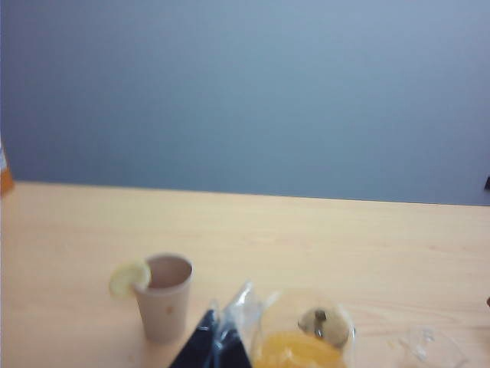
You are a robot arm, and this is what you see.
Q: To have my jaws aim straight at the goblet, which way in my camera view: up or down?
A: Down.
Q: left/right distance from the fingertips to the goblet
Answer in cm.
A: Right by 4.9 cm.
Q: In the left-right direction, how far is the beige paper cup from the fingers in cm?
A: Left by 9.4 cm.
